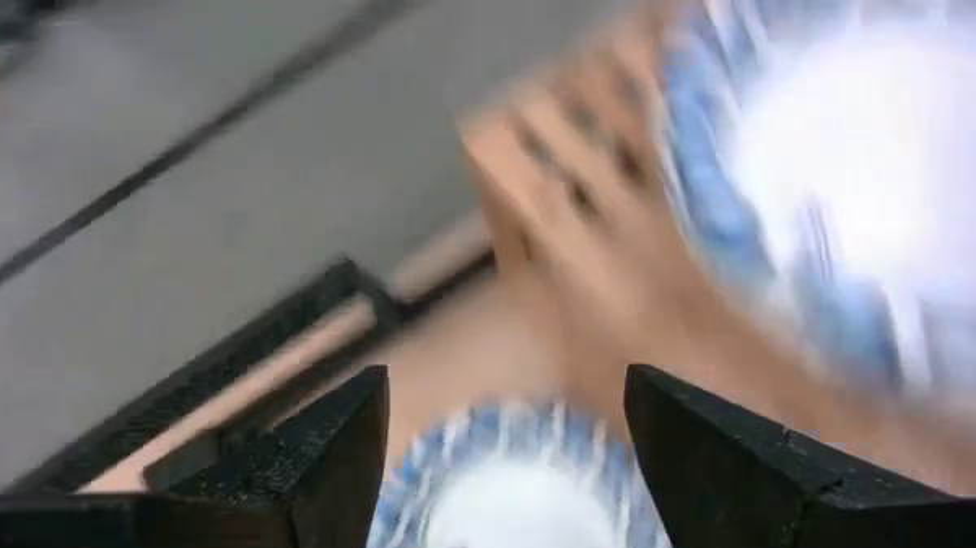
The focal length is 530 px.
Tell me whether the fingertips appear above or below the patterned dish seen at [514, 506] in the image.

Above.

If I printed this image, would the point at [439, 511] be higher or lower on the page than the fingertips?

Lower.

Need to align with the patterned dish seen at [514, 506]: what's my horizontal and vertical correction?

Right by 2.5 cm, then down by 19.2 cm.

